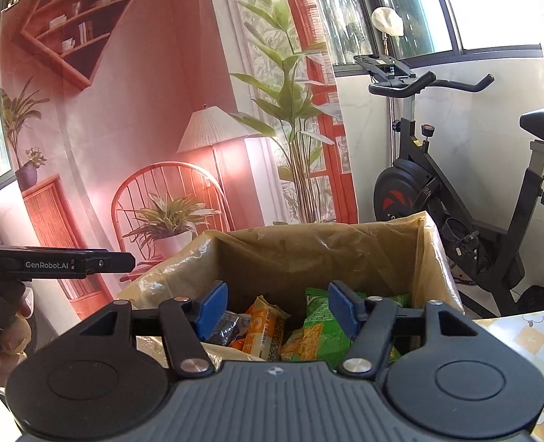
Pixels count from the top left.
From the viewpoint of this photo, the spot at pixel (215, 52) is 30.1 in away.
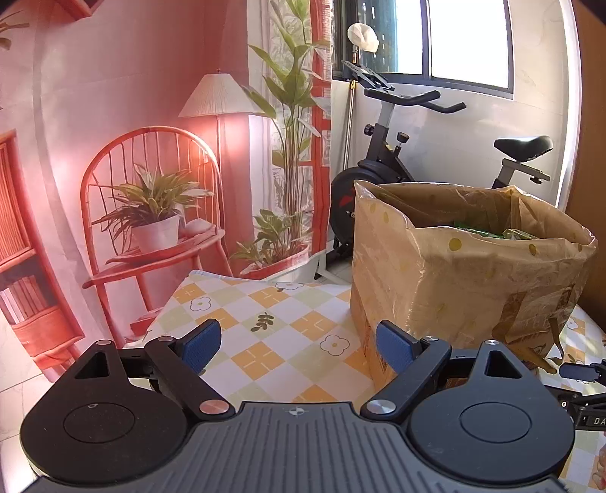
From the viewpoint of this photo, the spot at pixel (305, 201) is 42.4 in away.
